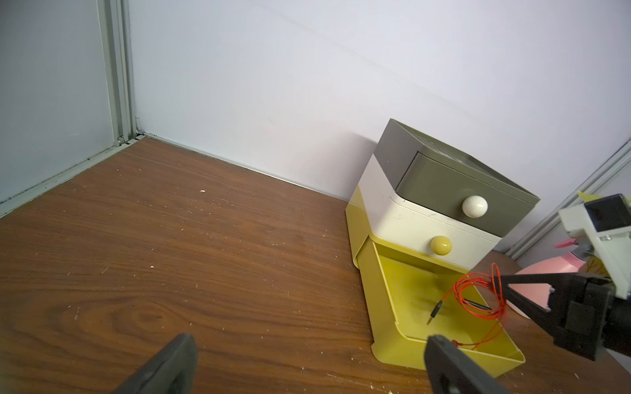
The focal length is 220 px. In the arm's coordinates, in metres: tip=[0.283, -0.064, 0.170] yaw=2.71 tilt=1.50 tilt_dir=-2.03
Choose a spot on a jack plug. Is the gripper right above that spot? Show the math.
Jack plug: at (435, 311)
Going straight down, the gripper lands: below the image
Gap right in the image ≈ 0.253 m
Gap up in the image ≈ 0.170 m
Image right, in the arm's axes = (cos(yaw), sin(yaw)) = (cos(2.71), sin(2.71)) = (-0.908, 0.418)
Image up, in the arm's axes = (-sin(yaw), cos(yaw)) = (-0.418, -0.908)
Move = gap right · image right + gap up · image up = 0.253 · (-0.908, 0.418) + 0.170 · (-0.418, -0.908) = (-0.301, -0.049) m
New position = tip + move = (0.283, -0.064) + (-0.301, -0.049) = (-0.018, -0.113) m
Distance to move = √((-0.301)² + (-0.049)²) = 0.305 m
Lined up (within 0.02 m)? 0.305 ≥ 0.02, so no
